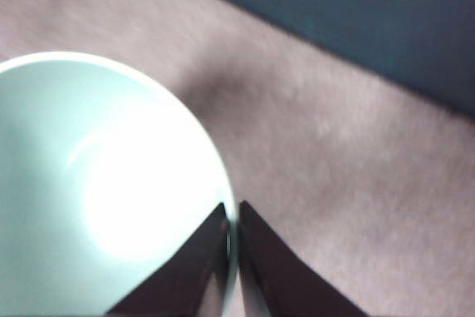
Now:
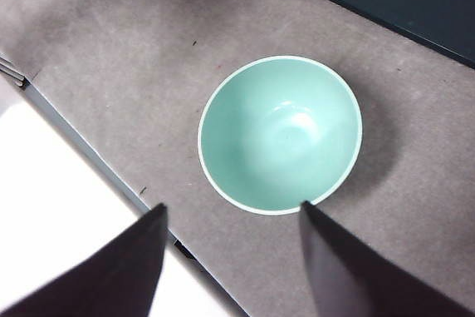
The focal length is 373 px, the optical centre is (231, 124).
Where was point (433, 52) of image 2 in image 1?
[342, 64]
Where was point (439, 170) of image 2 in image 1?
[361, 242]
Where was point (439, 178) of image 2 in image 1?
[362, 255]
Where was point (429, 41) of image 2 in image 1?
[336, 50]
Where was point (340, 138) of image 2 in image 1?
hidden
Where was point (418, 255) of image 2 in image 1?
out of view
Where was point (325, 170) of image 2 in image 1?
hidden
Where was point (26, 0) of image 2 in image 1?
out of view
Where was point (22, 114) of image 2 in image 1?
out of view
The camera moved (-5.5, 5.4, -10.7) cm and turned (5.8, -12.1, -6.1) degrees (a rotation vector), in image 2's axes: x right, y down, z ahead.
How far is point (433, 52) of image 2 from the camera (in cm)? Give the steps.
In image 1: (342, 64)
Lens distortion: small
Corrected for the turn = (342, 64) rotated by (-5.8, 12.1, 6.1) degrees = (438, 116)
Parallax in y = 116 - 52 = 64 px
Pixels from centre = 116 - 124 = -8 px
Depth = (focal length * move down - pixels from centre * move ahead) / parallax = (373 * 5.4 - (-8) * (-10.7)) / 64 = (2014.2 - 85.6) / 64 = 1928.6 / 64 = 30.1 cm
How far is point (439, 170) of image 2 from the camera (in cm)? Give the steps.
In image 1: (361, 242)
Lens distortion: small
Corrected for the turn = (361, 242) rotated by (-5.8, 12.1, 6.1) degrees = (448, 320)
Parallax in y = 320 - 170 = 150 px
Pixels from centre = 320 - 124 = 196 px
Depth = (focal length * move down - pixels from centre * move ahead) / parallax = (373 * 5.4 - 196 * (-10.7)) / 150 = (2014.2 - (-2097.2)) / 150 = 4111.4 / 150 = 27.4 cm
